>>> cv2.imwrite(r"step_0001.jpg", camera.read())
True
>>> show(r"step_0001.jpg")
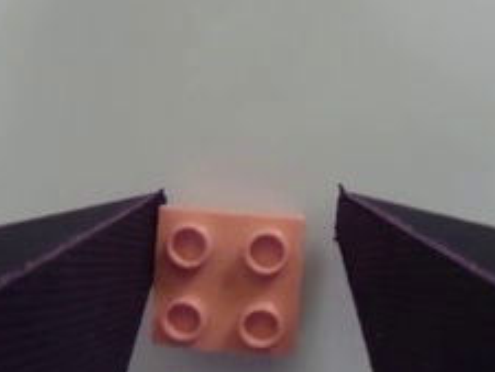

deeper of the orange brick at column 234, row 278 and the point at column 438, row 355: the orange brick at column 234, row 278
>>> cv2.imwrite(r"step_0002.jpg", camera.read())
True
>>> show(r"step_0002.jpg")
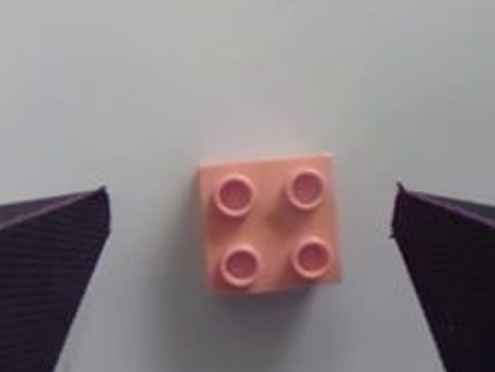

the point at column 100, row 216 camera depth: 112 mm
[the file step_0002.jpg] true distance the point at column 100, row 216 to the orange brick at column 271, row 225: 39 mm
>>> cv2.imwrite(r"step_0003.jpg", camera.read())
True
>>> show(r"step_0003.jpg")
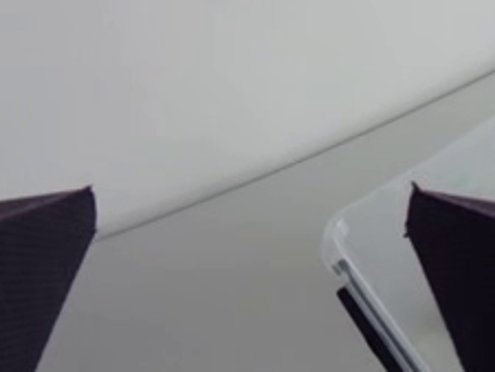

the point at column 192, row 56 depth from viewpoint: 551 mm
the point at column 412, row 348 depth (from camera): 270 mm
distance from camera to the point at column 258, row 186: 659 mm
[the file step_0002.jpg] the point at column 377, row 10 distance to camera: 135 mm
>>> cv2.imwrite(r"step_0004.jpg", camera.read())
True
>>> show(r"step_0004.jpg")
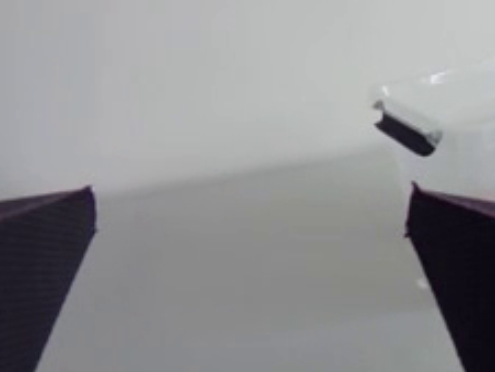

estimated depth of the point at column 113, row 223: 753 mm
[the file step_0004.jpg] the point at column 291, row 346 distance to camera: 436 mm
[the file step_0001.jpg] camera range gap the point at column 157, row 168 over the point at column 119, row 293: 35 mm
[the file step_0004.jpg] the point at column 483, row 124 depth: 332 mm
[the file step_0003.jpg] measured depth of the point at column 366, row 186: 595 mm
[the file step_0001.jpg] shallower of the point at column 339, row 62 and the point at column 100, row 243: the point at column 100, row 243
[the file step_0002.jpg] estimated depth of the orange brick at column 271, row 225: 113 mm
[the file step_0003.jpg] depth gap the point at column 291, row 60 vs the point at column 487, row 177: 202 mm
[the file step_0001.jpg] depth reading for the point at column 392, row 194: 125 mm
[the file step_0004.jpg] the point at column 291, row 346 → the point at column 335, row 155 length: 452 mm
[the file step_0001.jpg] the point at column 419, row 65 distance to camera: 125 mm
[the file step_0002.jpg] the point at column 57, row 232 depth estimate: 92 mm
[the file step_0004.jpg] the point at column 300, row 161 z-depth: 832 mm
